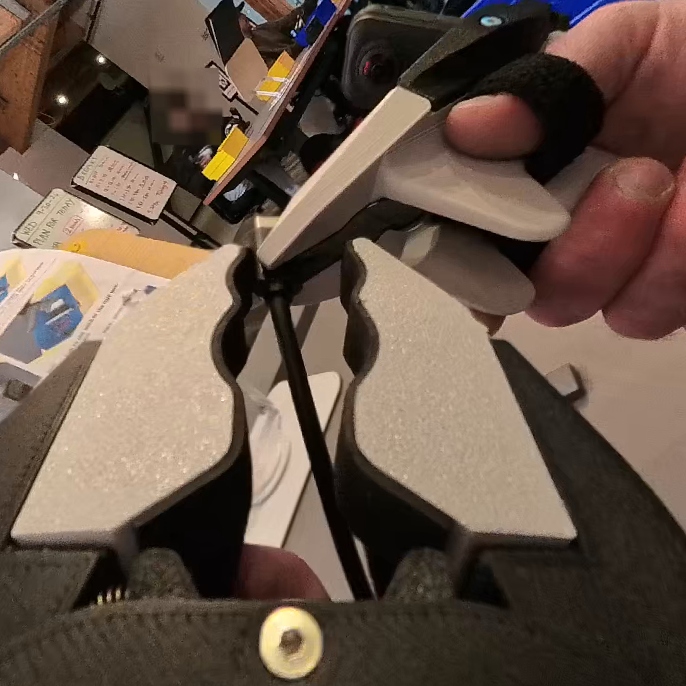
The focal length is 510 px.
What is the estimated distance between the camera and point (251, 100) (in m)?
2.84

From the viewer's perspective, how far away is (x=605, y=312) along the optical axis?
6.77 inches

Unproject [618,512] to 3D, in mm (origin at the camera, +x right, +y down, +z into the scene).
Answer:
(34, 21, 71)

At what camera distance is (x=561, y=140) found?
139 mm

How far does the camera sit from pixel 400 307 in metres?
0.10

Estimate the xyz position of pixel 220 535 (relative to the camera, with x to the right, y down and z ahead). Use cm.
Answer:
(-1.9, 2.8, 7.7)

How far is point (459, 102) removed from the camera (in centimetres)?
14.0

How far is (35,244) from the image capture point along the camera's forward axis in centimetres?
149.9

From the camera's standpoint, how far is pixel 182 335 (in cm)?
9.2

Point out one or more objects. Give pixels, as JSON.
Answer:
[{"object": "black cable", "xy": [302, 393]}]

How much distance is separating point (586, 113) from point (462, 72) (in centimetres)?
3.5

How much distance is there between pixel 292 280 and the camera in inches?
5.19
